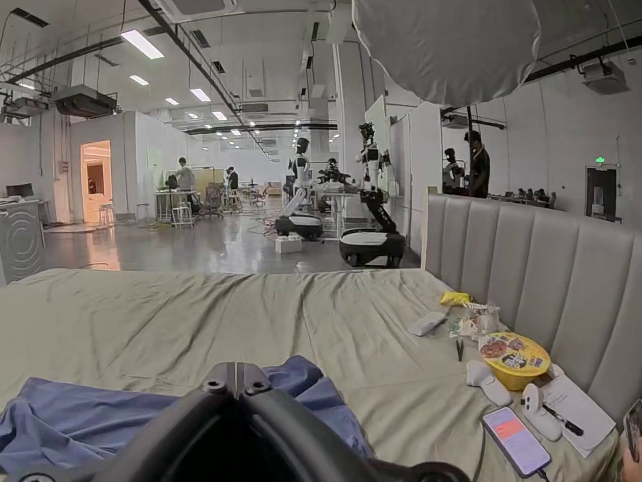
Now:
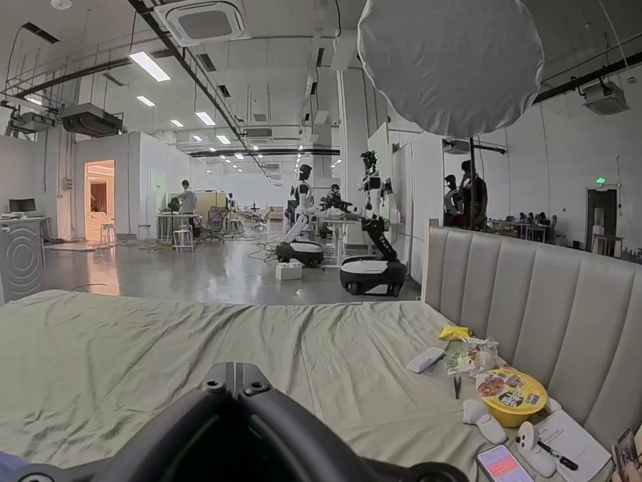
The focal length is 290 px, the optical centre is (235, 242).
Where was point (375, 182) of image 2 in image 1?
[373, 154]
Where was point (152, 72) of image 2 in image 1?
[144, 51]
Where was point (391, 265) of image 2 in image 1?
[390, 237]
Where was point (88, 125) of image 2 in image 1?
[82, 107]
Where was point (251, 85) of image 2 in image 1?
[245, 60]
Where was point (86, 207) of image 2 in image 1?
[84, 189]
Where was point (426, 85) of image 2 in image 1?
[422, 54]
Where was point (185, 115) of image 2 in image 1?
[179, 93]
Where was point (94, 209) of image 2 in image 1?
[92, 190]
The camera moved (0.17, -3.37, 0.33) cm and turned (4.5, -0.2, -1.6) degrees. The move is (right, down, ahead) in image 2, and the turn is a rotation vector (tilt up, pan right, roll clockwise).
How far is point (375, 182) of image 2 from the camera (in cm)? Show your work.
Same point in image 1: (373, 154)
Lens distortion: too large to triangulate
Depth by eye ≈ 265.6 cm
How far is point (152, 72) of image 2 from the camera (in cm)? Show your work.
Same point in image 1: (144, 51)
Lens distortion: too large to triangulate
Depth by eye ≈ 449.4 cm
